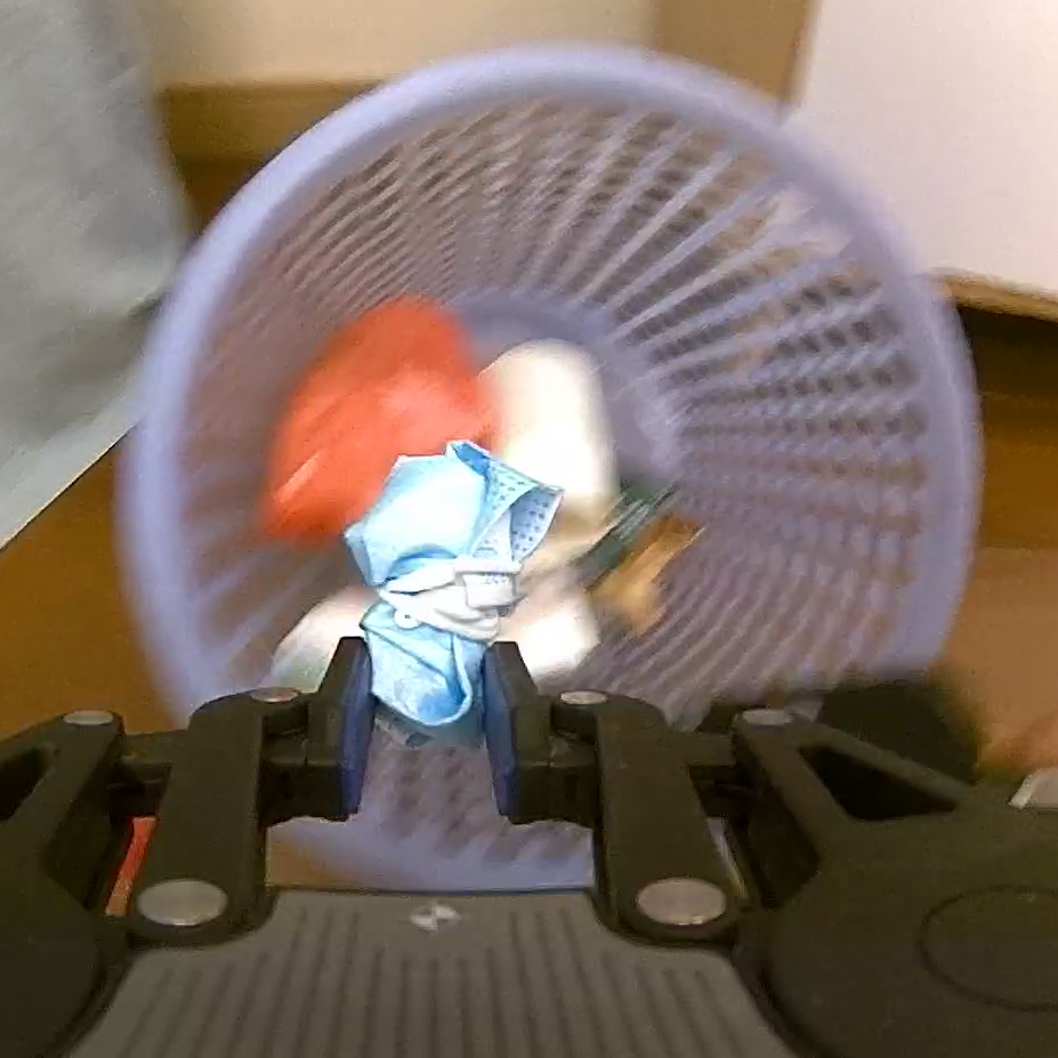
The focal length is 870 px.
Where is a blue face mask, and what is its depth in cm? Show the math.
Position in the image: (452, 527)
Opposite edges: (388, 708), (476, 445)
Span in the image = √((476 - 388)² + (708 - 445)²) = 277 px
True span ≈ 5.0 cm
Distance = focal length · true span / span in the image = 870 · 5.0 / 277 = 15.7 cm
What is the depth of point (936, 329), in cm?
20.7
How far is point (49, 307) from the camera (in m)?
0.40
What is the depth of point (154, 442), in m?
0.20
